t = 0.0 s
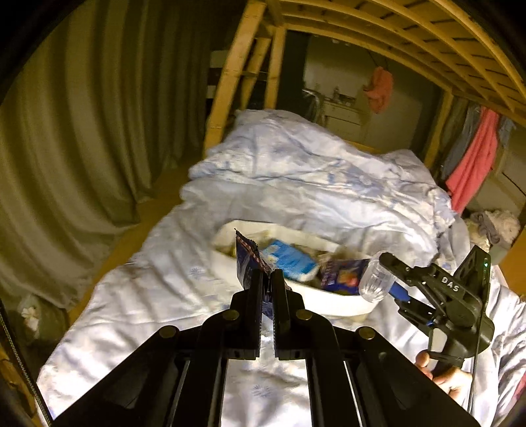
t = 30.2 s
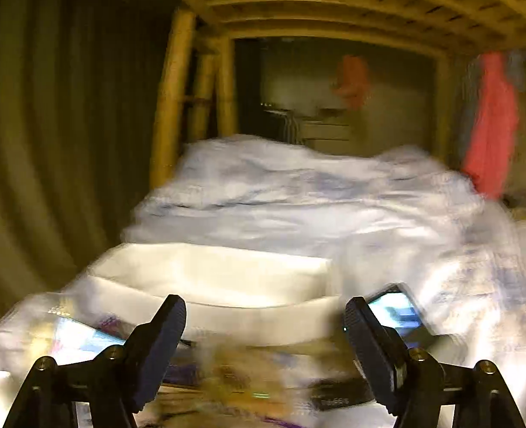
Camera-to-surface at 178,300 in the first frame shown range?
30.2 cm.

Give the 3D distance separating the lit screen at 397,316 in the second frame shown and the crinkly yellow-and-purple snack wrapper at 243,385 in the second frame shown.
Around 15.0 cm.

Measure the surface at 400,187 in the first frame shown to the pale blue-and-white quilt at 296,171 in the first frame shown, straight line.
~42.7 cm

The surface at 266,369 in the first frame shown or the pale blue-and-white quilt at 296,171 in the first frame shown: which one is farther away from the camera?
The farther one is the pale blue-and-white quilt at 296,171 in the first frame shown.

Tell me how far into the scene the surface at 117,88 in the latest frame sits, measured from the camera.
Roughly 130.3 cm.

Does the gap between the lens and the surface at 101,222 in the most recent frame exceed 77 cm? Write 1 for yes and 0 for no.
1

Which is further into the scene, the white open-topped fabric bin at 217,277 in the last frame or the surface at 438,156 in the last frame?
I think the surface at 438,156 in the last frame.

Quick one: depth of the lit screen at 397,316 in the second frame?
About 20.6 cm from the camera.

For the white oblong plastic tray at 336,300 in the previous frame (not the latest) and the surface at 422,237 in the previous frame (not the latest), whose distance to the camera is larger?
The surface at 422,237 in the previous frame (not the latest) sits farther back.

